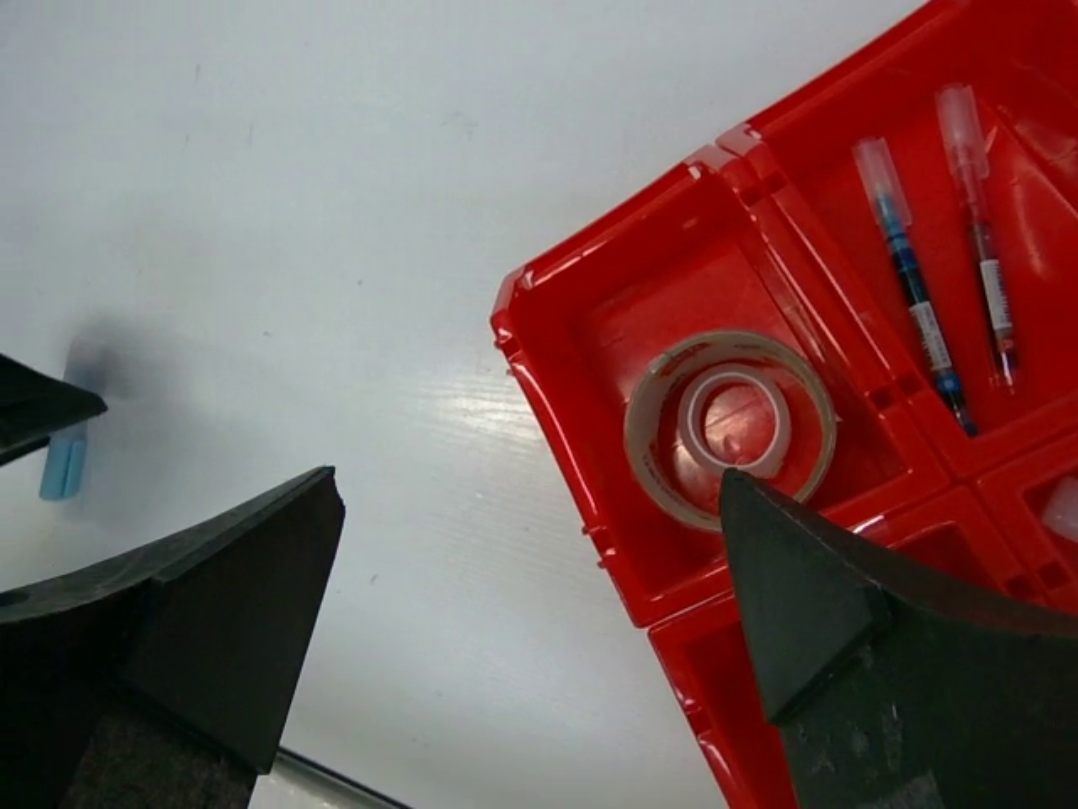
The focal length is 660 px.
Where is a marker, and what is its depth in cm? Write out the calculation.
Pixel: (955, 105)
Edge pixels: (951, 86), (1017, 366)
Span in the image = √((1017 − 951)² + (366 − 86)²) = 288 px
Physical span ≈ 12.7 cm
Distance = focal length × physical span / span in the image = 660 × 12.7 / 288 = 29.1 cm
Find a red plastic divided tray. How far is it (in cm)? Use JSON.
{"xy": [753, 236], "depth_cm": 25.3}
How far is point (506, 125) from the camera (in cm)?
38.6
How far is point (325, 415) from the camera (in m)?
0.404
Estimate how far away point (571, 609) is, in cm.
33.0
